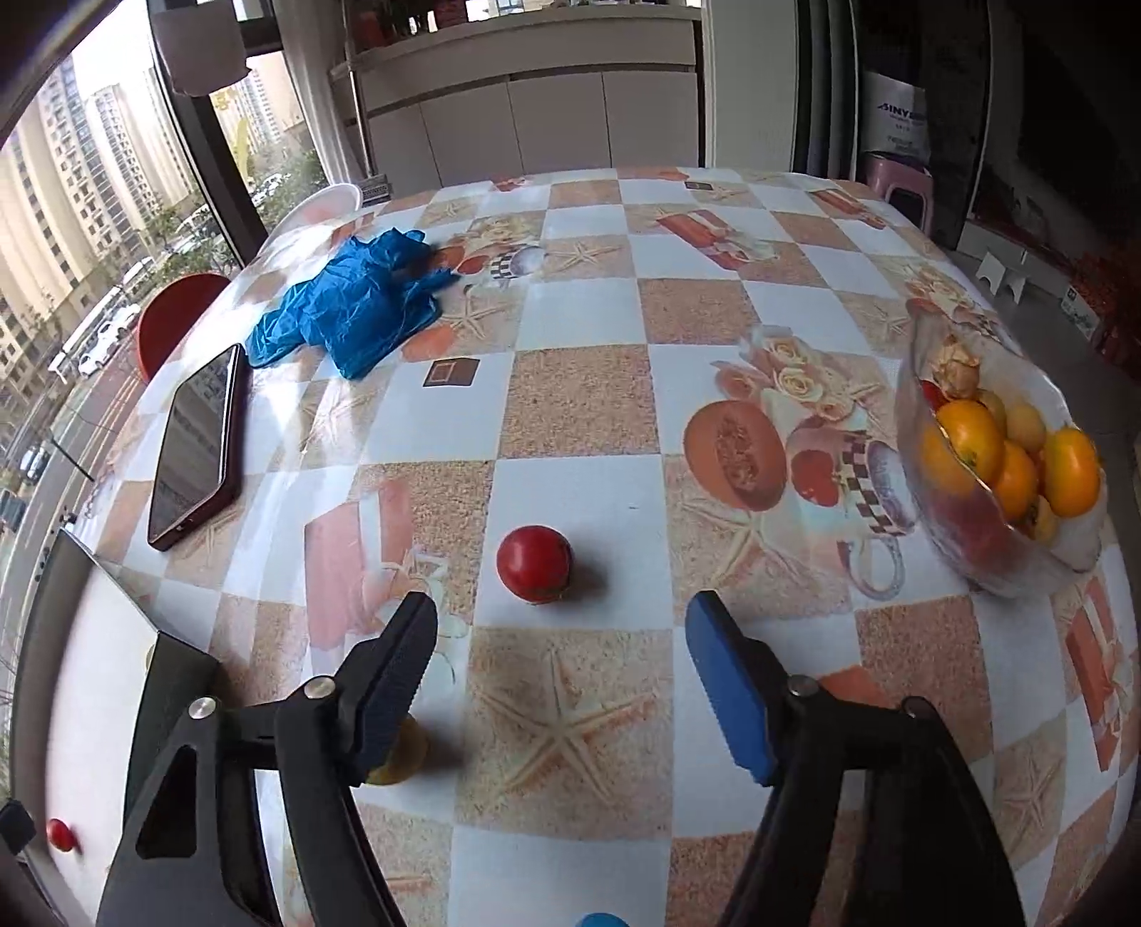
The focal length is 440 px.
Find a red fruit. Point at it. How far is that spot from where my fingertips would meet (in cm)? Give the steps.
Where the fingertips would meet: at (563, 608), depth ≈ 12.9 cm
Red fruit: at (533, 558), depth ≈ 12.6 cm
Forward = object depth - fingertip depth = 12.6 - 12.9 = -0.3 cm
Right of the fingertips ≈ -0.9 cm
Down from the fingertips ≈ -1.6 cm
Straight-line distance = √(forward² + right² + down²) = √((-0.3)² + (-0.9)² + (-1.6)²) = 1.9 cm
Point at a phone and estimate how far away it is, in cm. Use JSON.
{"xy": [200, 455], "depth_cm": 19.5}
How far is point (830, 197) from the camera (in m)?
0.30
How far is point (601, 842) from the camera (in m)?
0.09
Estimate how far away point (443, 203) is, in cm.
35.9
